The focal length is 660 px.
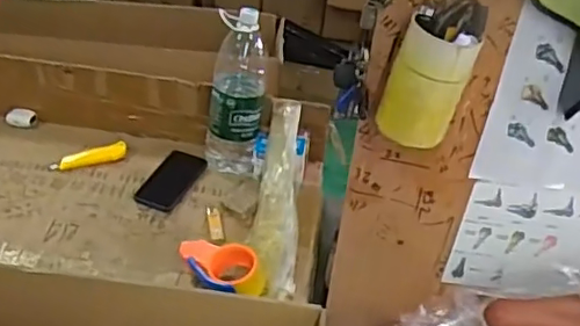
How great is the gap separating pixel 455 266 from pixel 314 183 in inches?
16.04

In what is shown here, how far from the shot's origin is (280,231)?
43.70 inches

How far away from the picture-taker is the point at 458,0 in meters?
0.736

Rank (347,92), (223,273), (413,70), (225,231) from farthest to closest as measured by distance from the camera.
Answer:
(225,231), (223,273), (347,92), (413,70)

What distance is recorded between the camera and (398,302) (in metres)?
1.038

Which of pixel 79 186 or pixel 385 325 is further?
pixel 79 186

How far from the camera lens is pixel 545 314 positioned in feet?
2.823

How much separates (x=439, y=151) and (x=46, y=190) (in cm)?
71.8

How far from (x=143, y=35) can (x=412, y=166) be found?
134.9 centimetres

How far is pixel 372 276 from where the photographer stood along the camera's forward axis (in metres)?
1.008

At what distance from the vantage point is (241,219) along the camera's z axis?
118.1 centimetres

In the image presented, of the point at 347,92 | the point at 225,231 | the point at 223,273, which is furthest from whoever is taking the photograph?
the point at 225,231

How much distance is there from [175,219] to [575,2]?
729 millimetres

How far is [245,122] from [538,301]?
2.004 feet

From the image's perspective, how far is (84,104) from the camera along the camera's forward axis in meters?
1.358

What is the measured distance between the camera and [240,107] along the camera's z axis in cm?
122.6

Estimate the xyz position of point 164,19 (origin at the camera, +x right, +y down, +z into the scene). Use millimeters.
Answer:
(-394, -451, 2061)

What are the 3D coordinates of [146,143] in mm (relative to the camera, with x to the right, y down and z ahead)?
(-284, -39, 1300)

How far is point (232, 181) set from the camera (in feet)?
4.105

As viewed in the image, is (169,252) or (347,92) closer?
(347,92)

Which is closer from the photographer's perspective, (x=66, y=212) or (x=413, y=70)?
(x=413, y=70)

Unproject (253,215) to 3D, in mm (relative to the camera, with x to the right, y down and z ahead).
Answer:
(-65, 93, 1171)

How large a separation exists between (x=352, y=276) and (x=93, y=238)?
445 millimetres
